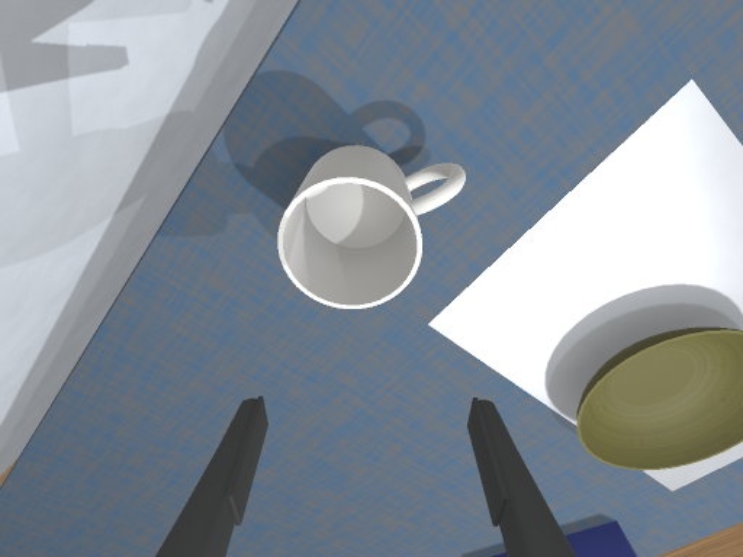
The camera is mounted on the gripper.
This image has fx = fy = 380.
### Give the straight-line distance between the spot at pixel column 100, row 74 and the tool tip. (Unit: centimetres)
23.6 cm.

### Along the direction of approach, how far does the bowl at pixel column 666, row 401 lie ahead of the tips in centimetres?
19.5 cm.

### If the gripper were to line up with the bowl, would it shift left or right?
Right.

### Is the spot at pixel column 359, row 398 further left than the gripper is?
Yes.

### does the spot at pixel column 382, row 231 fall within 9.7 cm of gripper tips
No.

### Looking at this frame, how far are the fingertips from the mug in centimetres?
20.4 cm.

